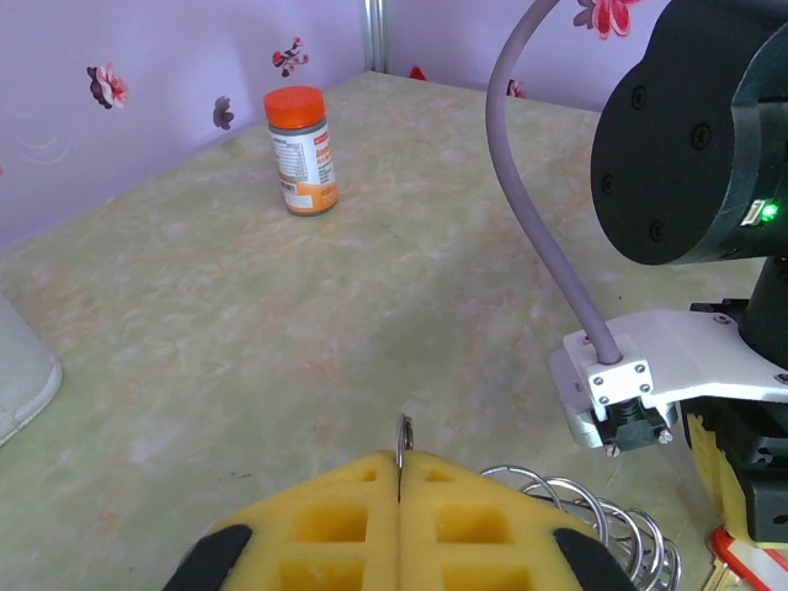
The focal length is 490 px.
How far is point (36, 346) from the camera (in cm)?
31.3
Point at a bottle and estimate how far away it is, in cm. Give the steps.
Position in the image: (293, 107)
Opposite edges: (290, 86), (316, 213)
Size in the image = sqrt((316 - 290)^2 + (213 - 86)^2) = 130 px
Physical size ≈ 11.5 cm
Depth = focal length * physical size / size in the image = 490 * 11.5 / 130 = 43.3 cm
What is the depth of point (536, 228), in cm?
16.2
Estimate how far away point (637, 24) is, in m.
0.60
